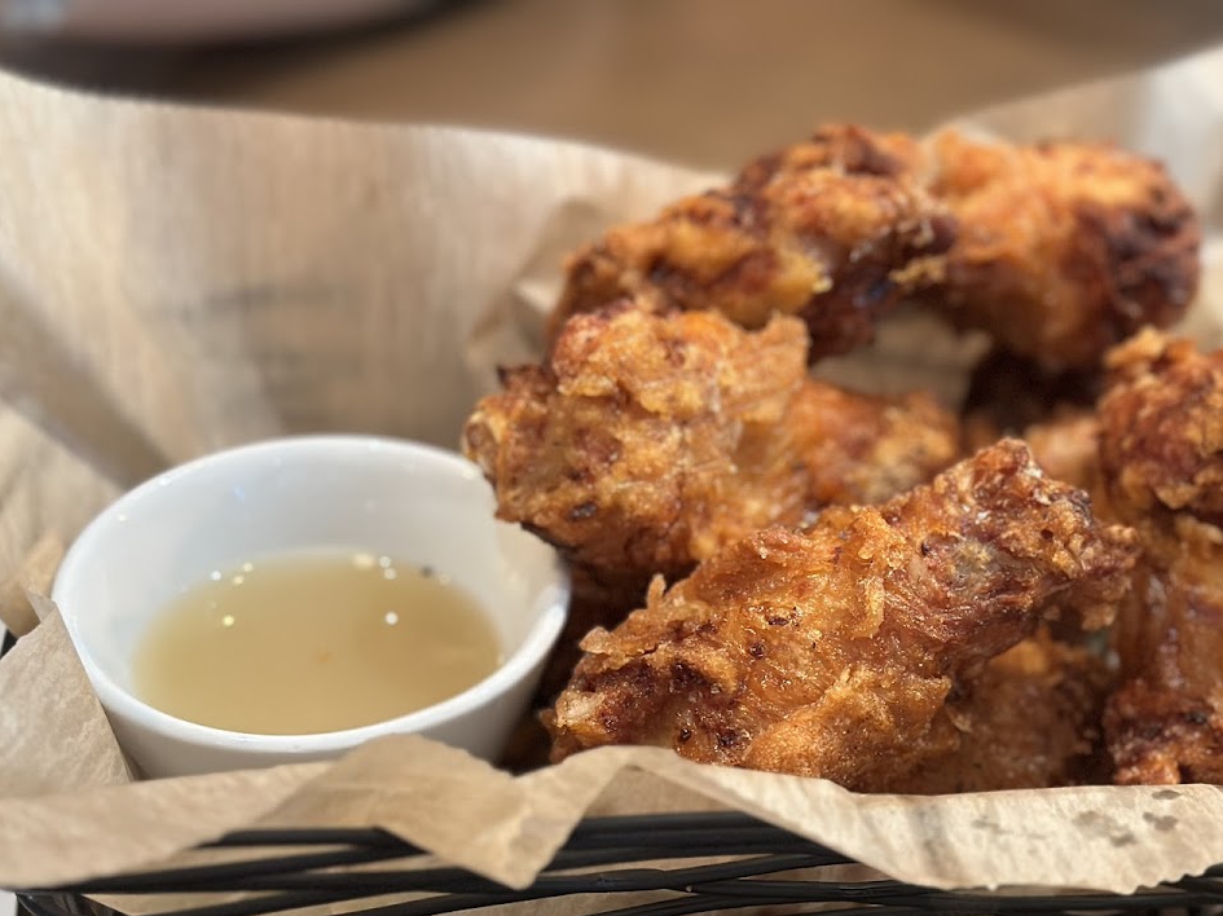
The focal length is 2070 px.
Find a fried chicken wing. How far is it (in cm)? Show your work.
Position in the image: (850, 628)
Opposite edges: (557, 739), (1125, 529)
Span in the image = √((1125 - 557)² + (739 - 529)²) = 606 px
Physical span ≈ 7.5 cm
Depth = focal length · physical span / span in the image = 2070 · 7.5 / 606 = 25.6 cm
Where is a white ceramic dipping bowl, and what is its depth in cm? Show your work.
Position in the image: (304, 520)
Opposite edges: (52, 595), (561, 567)
Span in the image = √((561 - 52)² + (595 - 567)²) = 510 px
Physical span ≈ 7.3 cm
Depth = focal length · physical span / span in the image = 2070 · 7.3 / 510 = 29.6 cm
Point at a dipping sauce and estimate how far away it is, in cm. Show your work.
Position in the image: (312, 644)
Opposite edges: (135, 660), (492, 629)
Span in the image = √((492 - 135)² + (660 - 629)²) = 358 px
Physical span ≈ 5.1 cm
Depth = focal length · physical span / span in the image = 2070 · 5.1 / 358 = 29.5 cm
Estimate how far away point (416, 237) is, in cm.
34.0
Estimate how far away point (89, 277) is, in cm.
31.5
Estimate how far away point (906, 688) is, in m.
0.255
